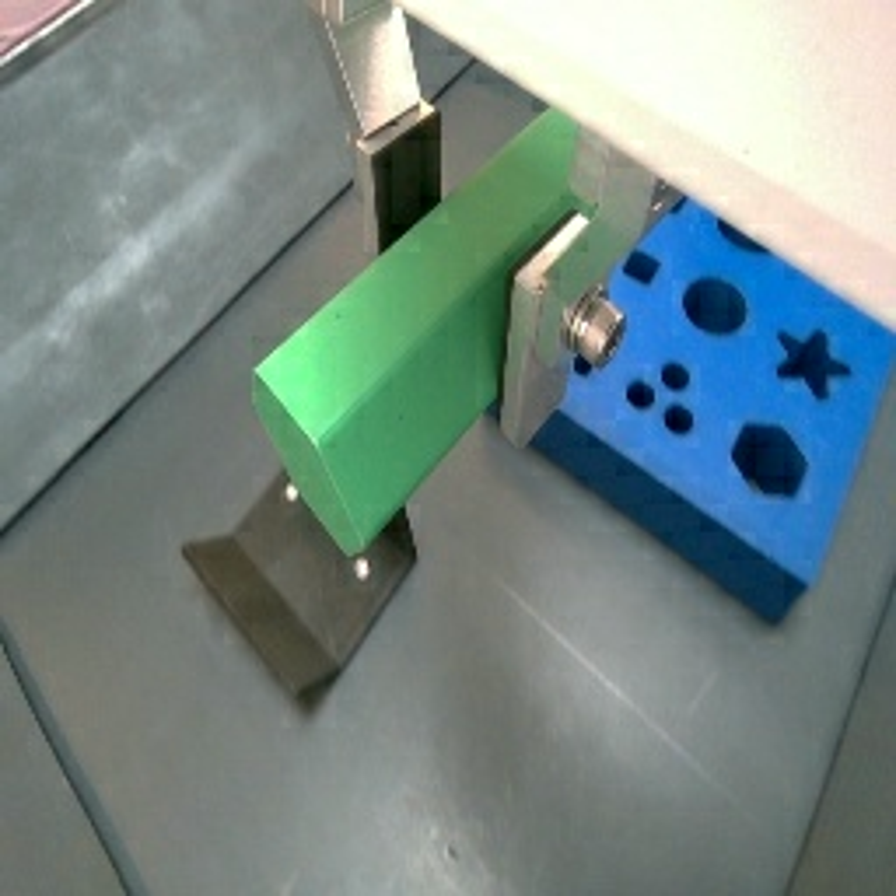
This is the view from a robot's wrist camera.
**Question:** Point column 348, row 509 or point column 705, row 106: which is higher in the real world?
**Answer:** It's point column 705, row 106.

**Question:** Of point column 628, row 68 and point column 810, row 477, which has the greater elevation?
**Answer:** Point column 628, row 68 is higher.

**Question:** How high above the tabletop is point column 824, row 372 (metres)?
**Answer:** Its height is 0.039 m.

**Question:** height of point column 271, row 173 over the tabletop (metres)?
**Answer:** It's 0.039 m up.

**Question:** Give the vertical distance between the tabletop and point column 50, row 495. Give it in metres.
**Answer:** It's 0.000 m up.

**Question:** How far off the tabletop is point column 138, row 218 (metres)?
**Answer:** It's 0.067 m up.

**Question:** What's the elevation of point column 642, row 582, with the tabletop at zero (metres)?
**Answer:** It's 0.000 m up.

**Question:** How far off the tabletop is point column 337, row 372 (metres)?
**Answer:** Its height is 0.270 m.

